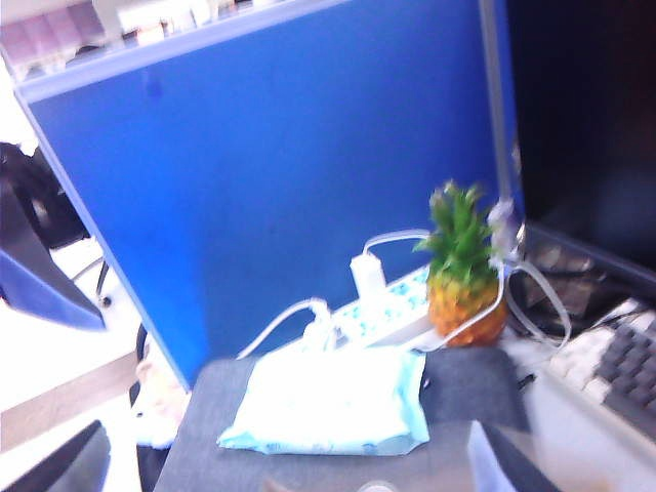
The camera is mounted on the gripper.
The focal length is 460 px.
The physical width of the wipes pack comes out to 12.6 centimetres.
Measured end to end, the wipes pack is approximately 21.5 centimetres.
The wipes pack appears at a camera distance of 52.0 centimetres.
